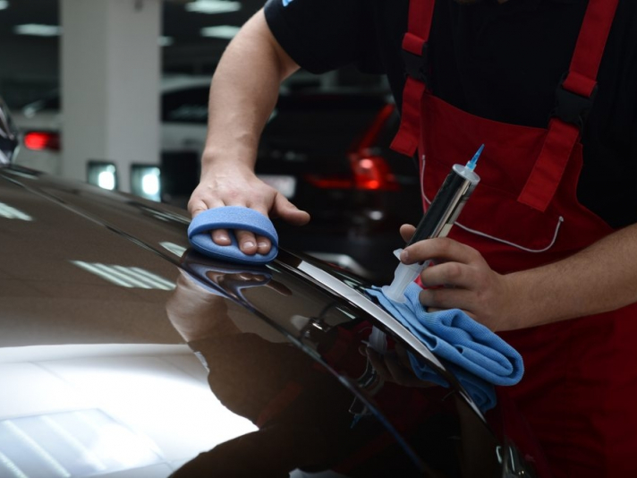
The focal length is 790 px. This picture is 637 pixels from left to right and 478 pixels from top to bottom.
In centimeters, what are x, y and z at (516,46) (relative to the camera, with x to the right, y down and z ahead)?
(29, -28, 117)

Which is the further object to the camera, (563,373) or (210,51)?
(210,51)

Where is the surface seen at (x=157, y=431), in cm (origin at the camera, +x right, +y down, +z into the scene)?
(-12, 14, 59)

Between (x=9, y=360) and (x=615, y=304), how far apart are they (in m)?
0.80

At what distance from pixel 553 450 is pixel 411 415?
1.96 feet

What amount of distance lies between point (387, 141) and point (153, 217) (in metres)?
3.15

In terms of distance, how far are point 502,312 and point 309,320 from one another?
0.29 metres

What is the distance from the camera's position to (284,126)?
4.46m

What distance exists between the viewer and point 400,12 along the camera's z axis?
1308mm

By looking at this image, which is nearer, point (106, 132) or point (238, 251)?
point (238, 251)

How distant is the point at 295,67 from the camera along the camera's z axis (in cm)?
151

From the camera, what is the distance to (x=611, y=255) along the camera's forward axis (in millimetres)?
1035

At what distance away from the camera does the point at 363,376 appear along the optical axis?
719 mm

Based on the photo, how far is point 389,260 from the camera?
13.1ft

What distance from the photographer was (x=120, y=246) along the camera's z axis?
0.84 meters

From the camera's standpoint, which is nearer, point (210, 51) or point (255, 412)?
point (255, 412)

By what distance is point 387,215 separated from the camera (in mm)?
3969

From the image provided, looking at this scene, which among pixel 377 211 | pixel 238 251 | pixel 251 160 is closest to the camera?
pixel 238 251

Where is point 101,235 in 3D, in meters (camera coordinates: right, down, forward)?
(-0.24, 0.00, 0.87)

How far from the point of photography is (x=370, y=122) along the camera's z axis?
13.8ft

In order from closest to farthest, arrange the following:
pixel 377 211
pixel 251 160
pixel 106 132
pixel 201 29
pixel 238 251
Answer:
1. pixel 238 251
2. pixel 251 160
3. pixel 377 211
4. pixel 106 132
5. pixel 201 29

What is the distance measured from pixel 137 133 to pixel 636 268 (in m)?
5.59

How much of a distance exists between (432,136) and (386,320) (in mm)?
510
